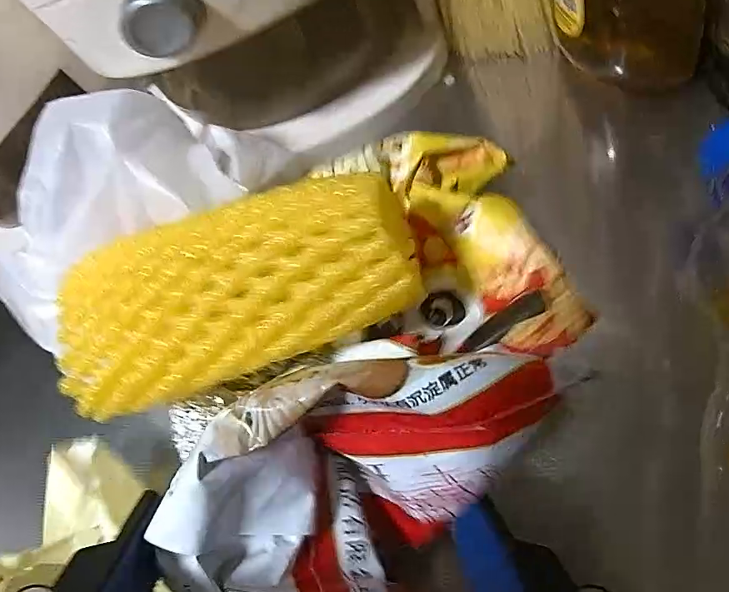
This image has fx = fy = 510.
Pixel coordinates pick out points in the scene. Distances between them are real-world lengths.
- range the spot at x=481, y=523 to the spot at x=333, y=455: 34 millimeters
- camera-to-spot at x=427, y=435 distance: 94 millimeters
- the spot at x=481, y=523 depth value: 94 millimeters
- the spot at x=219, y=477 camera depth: 90 millimeters
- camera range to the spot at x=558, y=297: 111 millimeters
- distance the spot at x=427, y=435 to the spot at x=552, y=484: 60 millimeters
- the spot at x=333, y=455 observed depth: 103 millimeters
